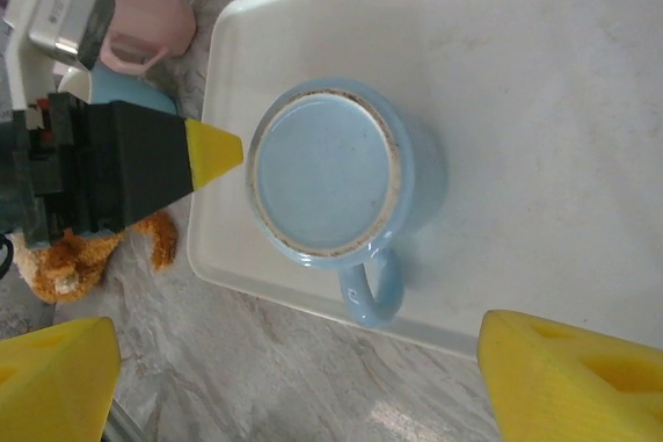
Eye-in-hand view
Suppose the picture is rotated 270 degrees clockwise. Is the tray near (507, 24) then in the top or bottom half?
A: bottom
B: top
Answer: B
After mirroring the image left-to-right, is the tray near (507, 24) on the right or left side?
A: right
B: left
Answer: B
